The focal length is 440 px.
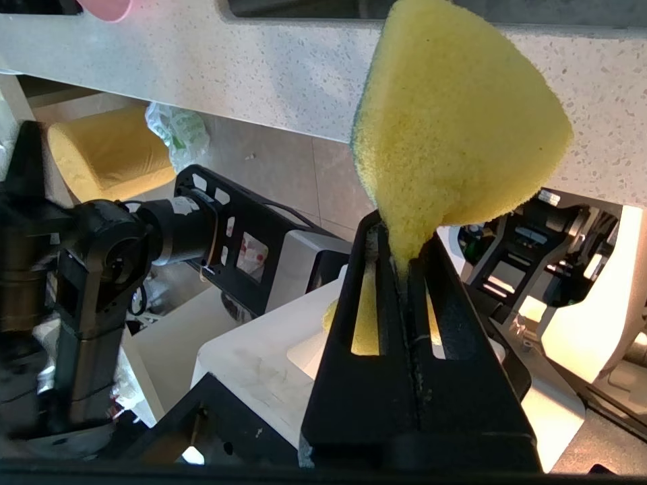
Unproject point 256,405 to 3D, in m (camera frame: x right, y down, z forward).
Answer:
(-0.041, 0.100, 0.270)

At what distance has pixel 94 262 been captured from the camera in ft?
1.432

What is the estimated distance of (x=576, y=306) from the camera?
0.969 meters

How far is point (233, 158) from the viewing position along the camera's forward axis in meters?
2.017

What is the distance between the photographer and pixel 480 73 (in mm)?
115

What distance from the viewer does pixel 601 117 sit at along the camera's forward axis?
269mm

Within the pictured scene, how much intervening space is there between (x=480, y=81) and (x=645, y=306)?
3.352 feet

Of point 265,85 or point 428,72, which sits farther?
point 265,85

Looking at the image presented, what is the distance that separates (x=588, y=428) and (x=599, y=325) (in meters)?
0.704

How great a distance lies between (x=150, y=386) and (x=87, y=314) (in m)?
1.171

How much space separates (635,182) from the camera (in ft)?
0.889

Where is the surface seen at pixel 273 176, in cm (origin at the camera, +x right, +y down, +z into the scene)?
(-21.2, -27.9, 187.0)

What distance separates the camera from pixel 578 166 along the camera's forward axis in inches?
11.30

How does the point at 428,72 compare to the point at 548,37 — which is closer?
the point at 428,72

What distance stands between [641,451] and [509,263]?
0.653 m

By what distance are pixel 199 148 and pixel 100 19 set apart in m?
1.519

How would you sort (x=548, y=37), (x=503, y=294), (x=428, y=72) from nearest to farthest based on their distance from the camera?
(x=428, y=72)
(x=548, y=37)
(x=503, y=294)

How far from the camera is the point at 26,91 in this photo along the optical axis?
1.034 metres

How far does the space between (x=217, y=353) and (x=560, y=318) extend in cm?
96.2

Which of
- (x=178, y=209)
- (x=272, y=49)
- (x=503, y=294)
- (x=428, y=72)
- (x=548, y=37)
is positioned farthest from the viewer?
(x=503, y=294)

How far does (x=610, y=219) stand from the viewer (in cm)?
88.4

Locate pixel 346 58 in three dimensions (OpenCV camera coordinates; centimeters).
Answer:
(2.0, -15.8, 37.1)

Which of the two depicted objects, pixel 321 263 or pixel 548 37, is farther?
pixel 321 263
